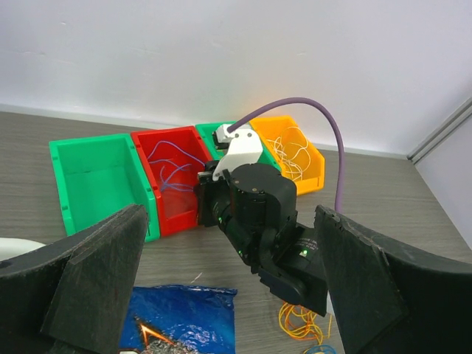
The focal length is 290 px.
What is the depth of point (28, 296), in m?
0.06
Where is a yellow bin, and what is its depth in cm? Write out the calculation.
Pixel: (302, 165)
Endpoints: (272, 117), (317, 189)
Apparent span = √((317 − 272)² + (189 − 117)²) = 85 px
Physical span ≈ 18.5 cm
Distance = focal length × physical span / apparent span = 290 × 18.5 / 85 = 63.1 cm
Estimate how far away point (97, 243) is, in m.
0.10
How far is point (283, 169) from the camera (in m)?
0.58
